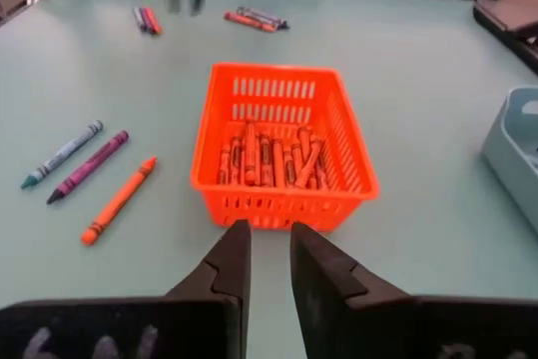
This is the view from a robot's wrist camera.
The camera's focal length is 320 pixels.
Q1. to avoid bumping into the teal tray near (517,150), should the gripper go left or right?
(A) left
(B) right
A1. A

Q2. The teal tray near (517,150) is the destination. Which way should the orange tray near (282,73) be pushed: left or right?
(A) left
(B) right
A2. B

Q3. For reaching the teal tray near (517,150), does the orange tray near (282,73) go up or down in the picture?
(A) up
(B) down
A3. B

